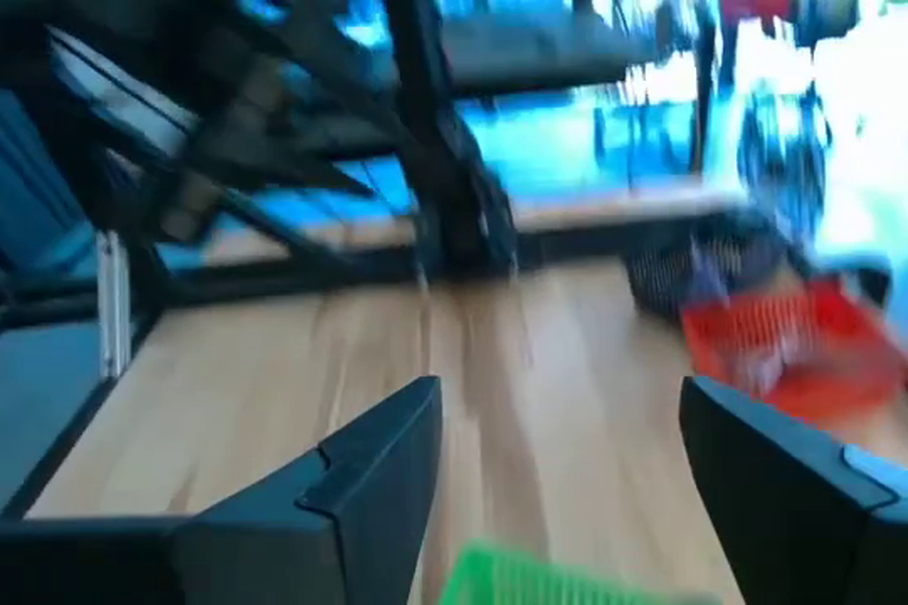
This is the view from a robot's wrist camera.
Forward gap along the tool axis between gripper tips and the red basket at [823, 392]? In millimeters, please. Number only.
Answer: 266
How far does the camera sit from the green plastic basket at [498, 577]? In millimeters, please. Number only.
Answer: 320
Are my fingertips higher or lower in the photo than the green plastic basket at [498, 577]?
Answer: Higher.
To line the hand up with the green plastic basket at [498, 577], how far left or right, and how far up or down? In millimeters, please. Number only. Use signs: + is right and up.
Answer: -22, -208
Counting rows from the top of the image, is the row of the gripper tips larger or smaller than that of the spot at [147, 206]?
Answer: Larger.
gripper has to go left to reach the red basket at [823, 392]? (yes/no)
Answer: No.
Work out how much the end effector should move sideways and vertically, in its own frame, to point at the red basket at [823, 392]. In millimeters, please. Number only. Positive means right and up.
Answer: 221, -151
